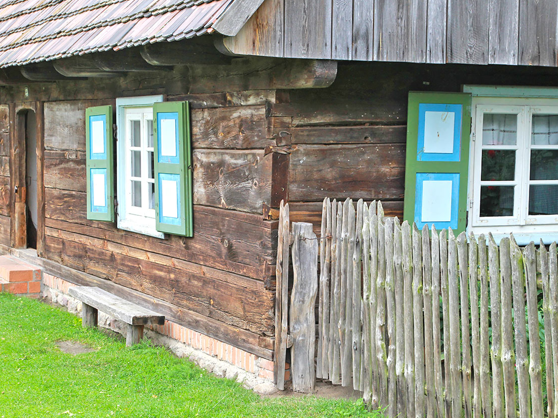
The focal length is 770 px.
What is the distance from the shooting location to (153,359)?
6.61m

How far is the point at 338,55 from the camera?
522 centimetres

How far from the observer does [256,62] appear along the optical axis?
219 inches

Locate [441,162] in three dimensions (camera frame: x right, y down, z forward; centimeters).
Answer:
(126, -36, 597)

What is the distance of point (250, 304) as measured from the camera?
19.2 feet

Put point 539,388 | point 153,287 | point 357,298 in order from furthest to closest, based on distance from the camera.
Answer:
point 153,287 > point 357,298 > point 539,388

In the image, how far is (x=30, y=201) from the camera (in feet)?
40.0

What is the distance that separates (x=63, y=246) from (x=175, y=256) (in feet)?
8.84

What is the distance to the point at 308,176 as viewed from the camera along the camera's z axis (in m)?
5.66

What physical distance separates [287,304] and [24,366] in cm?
253

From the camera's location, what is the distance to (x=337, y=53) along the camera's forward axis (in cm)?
521

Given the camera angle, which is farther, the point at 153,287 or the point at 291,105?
the point at 153,287

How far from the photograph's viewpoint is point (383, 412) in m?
5.19

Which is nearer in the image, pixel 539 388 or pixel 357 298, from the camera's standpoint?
pixel 539 388

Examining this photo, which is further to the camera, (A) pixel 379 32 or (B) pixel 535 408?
(A) pixel 379 32

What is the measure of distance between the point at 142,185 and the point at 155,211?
0.57 metres

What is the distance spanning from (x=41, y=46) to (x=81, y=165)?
166 centimetres

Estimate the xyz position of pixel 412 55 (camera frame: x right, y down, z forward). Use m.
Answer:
(0.94, -1.09, 5.48)

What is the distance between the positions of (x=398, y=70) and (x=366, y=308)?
1.88 m

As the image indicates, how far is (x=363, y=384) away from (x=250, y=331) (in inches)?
39.3

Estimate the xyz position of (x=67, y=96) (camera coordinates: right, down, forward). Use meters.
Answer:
(-2.38, -1.26, 8.58)

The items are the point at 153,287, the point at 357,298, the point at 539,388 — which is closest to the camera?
the point at 539,388

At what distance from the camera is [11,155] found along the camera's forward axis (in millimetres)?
10385
